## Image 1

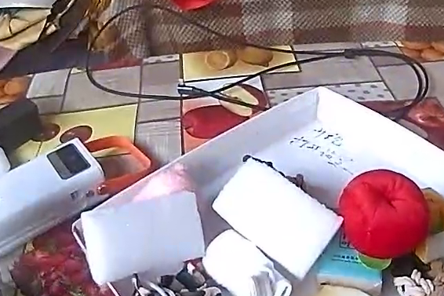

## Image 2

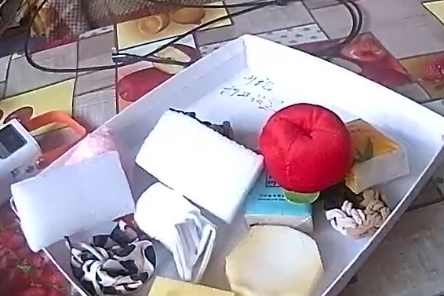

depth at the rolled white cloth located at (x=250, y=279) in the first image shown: 33.1 centimetres
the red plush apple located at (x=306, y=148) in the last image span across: 6.7 centimetres
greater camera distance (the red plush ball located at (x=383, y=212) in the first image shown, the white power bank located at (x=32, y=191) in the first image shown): The white power bank
